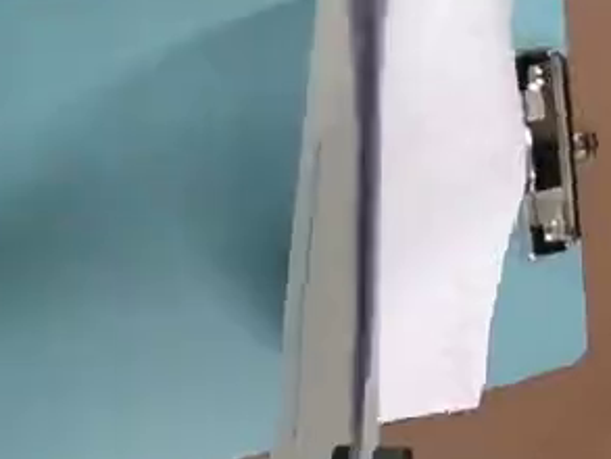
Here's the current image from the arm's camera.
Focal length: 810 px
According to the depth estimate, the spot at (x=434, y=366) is 23.2 centimeters from the camera.
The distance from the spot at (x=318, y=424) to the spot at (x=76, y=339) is 21.2 centimeters.
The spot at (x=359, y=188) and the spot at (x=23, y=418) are 26.5 centimeters apart.
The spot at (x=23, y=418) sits 35.3 centimeters from the camera.
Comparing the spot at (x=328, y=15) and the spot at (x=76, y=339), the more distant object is the spot at (x=76, y=339).
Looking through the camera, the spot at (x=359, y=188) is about 13.6 centimeters away.
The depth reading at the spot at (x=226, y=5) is 32.9 centimeters.
